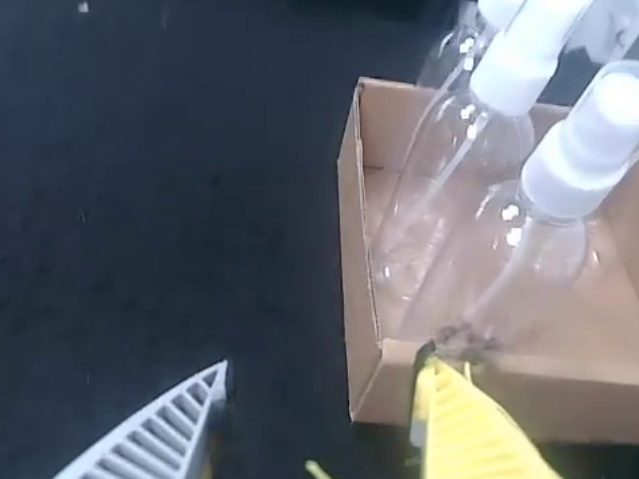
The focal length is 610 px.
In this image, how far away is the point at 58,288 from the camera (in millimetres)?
250

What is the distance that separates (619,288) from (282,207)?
0.172 meters

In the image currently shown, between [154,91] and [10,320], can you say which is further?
[154,91]

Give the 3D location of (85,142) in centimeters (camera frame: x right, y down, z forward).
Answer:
(-11.8, -4.9, 30.6)

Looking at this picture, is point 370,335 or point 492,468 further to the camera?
point 370,335

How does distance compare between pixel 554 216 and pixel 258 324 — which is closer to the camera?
pixel 554 216

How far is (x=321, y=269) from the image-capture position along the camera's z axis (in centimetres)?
28.5

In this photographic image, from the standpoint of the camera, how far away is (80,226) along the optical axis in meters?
0.272

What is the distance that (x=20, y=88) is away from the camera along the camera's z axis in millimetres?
321

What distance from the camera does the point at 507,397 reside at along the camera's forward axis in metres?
0.228

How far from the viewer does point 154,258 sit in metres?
0.269

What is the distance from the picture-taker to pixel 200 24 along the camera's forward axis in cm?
38.9

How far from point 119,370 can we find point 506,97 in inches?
6.72

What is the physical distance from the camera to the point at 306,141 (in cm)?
34.0

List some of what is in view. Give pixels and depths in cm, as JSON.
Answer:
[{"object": "box", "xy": [512, 393], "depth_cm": 22.5}]

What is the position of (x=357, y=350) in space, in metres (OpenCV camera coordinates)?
(0.015, 0.042, 0.231)

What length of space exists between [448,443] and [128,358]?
0.545 feet

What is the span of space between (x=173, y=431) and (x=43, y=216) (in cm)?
19.9
